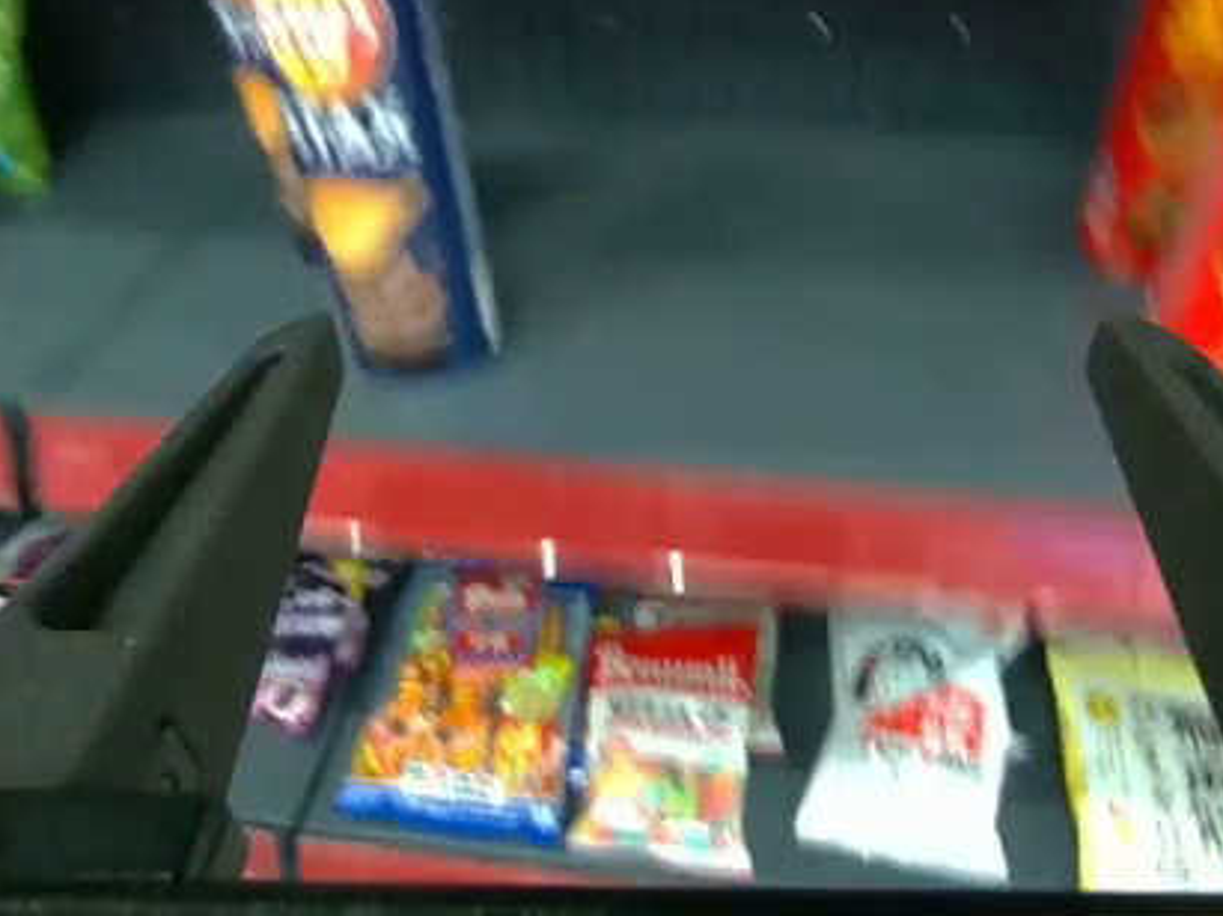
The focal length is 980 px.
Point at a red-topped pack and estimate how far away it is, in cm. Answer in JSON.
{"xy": [673, 676], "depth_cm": 74.5}
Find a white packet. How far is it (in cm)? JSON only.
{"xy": [912, 768], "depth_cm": 69.3}
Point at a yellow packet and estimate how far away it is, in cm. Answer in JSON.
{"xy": [1161, 813], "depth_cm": 68.7}
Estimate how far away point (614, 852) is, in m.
0.677
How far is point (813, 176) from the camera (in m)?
0.552
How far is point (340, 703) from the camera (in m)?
0.780
